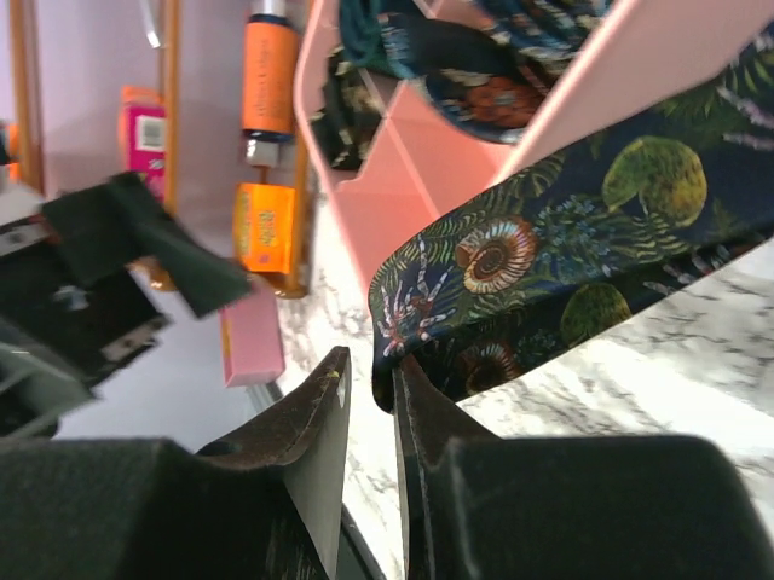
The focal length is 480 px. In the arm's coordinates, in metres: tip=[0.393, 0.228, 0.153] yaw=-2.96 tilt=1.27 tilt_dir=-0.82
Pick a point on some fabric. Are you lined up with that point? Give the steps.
Fabric: pixel (641, 208)
Where the gripper would land if lowered vertically: (637, 342)
Error right in the image ≈ 0.058 m
Error up in the image ≈ 0.039 m
Image right, in the arm's axes = (cos(yaw), sin(yaw)) = (cos(-2.96), sin(-2.96)) = (-0.984, -0.181)
Image up, in the arm's axes = (-sin(yaw), cos(yaw)) = (0.181, -0.984)
Move = error right × image right + error up × image up = 0.058 × (-0.984, -0.181) + 0.039 × (0.181, -0.984) = (-0.050, -0.049) m
Goal = tip + move = (0.393, 0.228) + (-0.050, -0.049) = (0.343, 0.179) m
Distance to move = √((-0.050)² + (-0.049)²) = 0.070 m
Lined up (within 0.02 m)? 0.070 ≥ 0.02, so no
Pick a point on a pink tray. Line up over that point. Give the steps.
Pink tray: pixel (657, 47)
Where the gripper would land if lowered vertically: (637, 342)
Error right in the image ≈ 0.052 m
Error up in the image ≈ 0.095 m
Image right, in the arm's axes = (cos(yaw), sin(yaw)) = (cos(-2.96), sin(-2.96)) = (-0.984, -0.181)
Image up, in the arm's axes = (-sin(yaw), cos(yaw)) = (0.181, -0.984)
Move = error right × image right + error up × image up = 0.052 × (-0.984, -0.181) + 0.095 × (0.181, -0.984) = (-0.034, -0.103) m
Goal = tip + move = (0.393, 0.228) + (-0.034, -0.103) = (0.359, 0.125) m
Distance to move = √((-0.034)² + (-0.103)²) = 0.108 m
Lined up before moving (within 0.02 m)? 0.108 ≥ 0.02, so no
